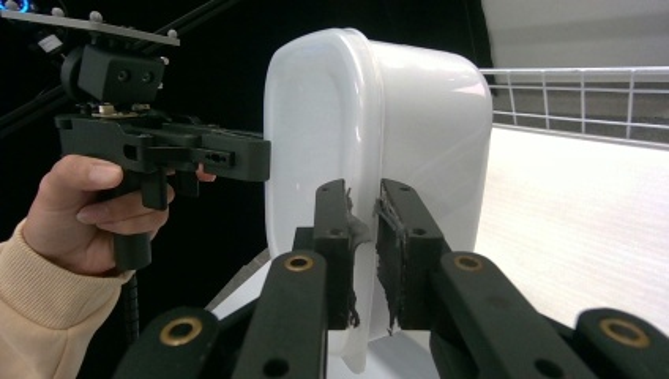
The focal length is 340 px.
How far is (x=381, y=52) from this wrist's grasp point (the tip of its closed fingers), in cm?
6.0

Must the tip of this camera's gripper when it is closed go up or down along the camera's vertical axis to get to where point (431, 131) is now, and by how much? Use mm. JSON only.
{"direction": "up", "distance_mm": 30}

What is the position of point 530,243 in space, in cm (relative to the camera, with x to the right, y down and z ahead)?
(23.0, 6.4, 39.9)

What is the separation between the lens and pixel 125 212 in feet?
0.69

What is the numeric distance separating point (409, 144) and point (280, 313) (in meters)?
0.10

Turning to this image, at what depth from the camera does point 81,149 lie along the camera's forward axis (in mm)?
186

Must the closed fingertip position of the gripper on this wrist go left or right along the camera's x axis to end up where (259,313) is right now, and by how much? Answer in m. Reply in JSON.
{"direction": "left", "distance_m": 0.021}

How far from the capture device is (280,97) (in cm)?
18.5

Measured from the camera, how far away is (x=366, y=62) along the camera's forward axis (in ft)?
0.37

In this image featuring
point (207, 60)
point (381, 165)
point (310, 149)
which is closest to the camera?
point (381, 165)

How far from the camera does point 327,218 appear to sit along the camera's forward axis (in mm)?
85

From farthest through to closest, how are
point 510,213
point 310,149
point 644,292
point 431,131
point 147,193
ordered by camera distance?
point 510,213 > point 644,292 > point 147,193 > point 310,149 > point 431,131

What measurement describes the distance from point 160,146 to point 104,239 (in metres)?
0.10

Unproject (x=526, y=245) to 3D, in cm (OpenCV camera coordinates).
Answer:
(22.5, 6.6, 40.0)

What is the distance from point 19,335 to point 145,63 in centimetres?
20.1

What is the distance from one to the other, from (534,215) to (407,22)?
1167 millimetres

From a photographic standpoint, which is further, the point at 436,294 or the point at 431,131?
the point at 431,131

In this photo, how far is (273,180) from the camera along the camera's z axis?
0.21 metres

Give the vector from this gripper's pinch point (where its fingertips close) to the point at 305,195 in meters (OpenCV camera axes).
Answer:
(-0.024, -0.003, 0.068)

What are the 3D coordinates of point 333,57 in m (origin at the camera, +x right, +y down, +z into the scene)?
(0.000, -0.050, 0.129)

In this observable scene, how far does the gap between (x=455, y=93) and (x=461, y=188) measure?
4.6 cm

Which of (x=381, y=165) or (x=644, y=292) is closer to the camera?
(x=381, y=165)

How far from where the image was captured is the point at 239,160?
0.18 m

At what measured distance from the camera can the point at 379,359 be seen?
1.303ft

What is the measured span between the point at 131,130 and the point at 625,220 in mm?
465

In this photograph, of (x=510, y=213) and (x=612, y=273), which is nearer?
(x=612, y=273)

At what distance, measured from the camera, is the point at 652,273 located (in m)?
0.33
